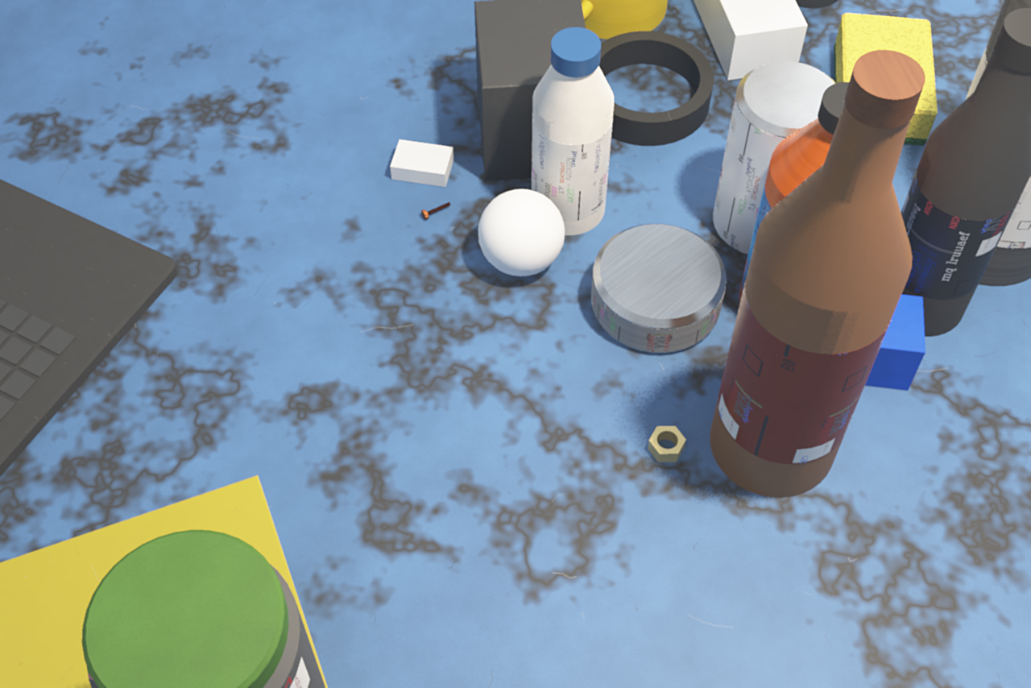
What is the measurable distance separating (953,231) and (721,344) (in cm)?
16.0

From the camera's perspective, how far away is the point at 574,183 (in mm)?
832

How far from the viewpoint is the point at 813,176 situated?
0.597 m

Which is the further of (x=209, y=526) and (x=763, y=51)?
(x=763, y=51)

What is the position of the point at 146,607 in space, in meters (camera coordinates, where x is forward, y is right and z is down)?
(0.488, -0.141, 0.100)

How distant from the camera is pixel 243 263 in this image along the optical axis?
2.827 ft

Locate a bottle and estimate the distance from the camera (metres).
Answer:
(970, 181), 0.712 metres

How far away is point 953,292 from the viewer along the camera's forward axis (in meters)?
0.787

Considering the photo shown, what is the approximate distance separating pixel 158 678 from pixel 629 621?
1.028 feet

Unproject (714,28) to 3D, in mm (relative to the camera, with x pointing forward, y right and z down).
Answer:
(972, 151, -240)

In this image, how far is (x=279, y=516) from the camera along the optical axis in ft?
2.468

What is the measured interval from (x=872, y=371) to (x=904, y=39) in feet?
0.949

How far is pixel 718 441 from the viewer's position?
759 millimetres

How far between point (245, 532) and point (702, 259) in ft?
1.126

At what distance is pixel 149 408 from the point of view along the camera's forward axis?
79.6 cm

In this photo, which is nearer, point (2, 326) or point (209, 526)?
point (209, 526)

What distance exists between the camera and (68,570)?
2.076 ft

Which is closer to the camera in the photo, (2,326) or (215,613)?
(215,613)

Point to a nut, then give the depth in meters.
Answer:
[666,435], 0.778 meters
